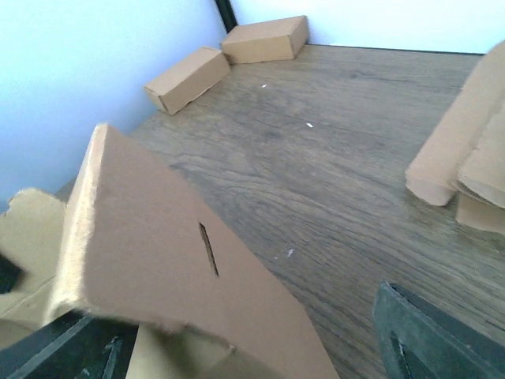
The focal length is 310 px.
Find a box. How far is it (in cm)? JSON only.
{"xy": [276, 39], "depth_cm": 65.5}
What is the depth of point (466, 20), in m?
0.492
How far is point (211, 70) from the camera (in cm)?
69.4
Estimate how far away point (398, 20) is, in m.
0.558
